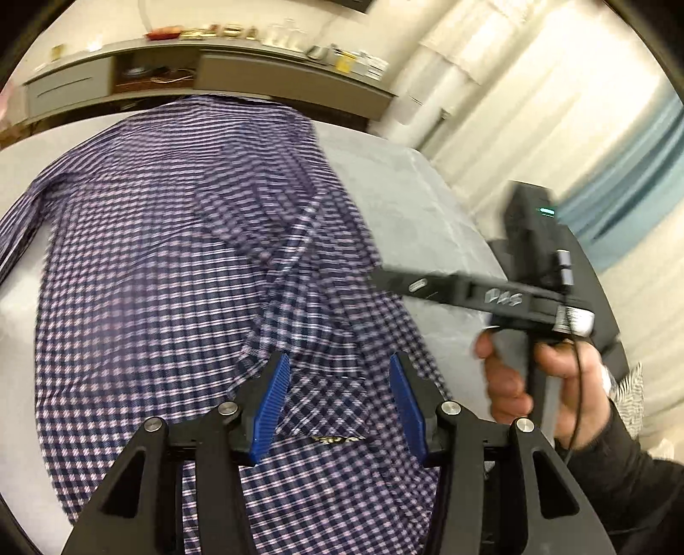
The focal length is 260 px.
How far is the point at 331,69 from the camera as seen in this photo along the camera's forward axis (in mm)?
1101

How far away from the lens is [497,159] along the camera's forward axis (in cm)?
130.6

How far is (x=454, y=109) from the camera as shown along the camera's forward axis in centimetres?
139.4

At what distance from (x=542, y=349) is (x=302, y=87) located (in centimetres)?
152.4

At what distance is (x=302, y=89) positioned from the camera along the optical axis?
1117mm

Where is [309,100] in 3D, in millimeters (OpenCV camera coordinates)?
(-163, -1058, 1197)

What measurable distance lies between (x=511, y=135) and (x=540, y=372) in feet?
5.66

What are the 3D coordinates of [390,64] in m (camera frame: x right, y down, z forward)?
(0.350, -1.525, 1.283)

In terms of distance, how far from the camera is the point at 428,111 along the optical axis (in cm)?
139.0

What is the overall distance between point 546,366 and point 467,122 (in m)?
1.88

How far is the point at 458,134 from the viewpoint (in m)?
1.46

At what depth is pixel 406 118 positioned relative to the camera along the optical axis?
145.0 centimetres

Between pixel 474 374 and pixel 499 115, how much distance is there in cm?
167.1

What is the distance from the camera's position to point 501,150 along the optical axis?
1260mm

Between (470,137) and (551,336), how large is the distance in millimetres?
1825

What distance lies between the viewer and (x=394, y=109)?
1.46m

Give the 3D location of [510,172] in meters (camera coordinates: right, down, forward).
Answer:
(1.061, -0.726, 1.268)
